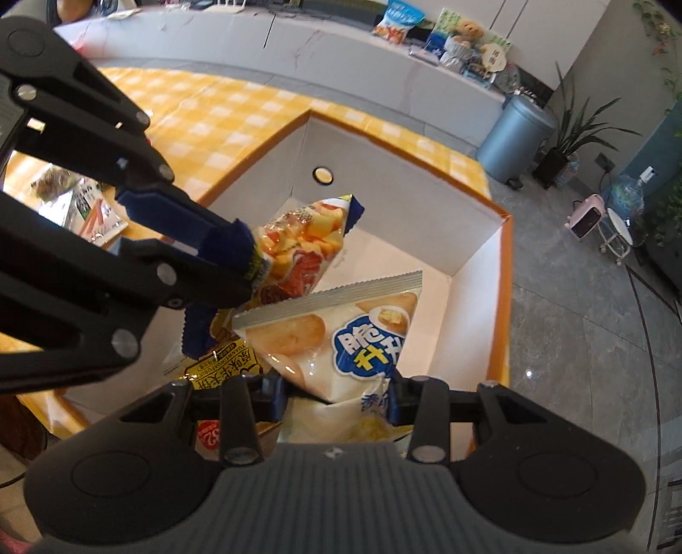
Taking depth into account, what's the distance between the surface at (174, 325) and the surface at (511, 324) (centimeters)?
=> 95.2 centimeters
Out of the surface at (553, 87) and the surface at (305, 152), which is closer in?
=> the surface at (305, 152)
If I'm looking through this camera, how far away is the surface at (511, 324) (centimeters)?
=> 89.0 centimeters
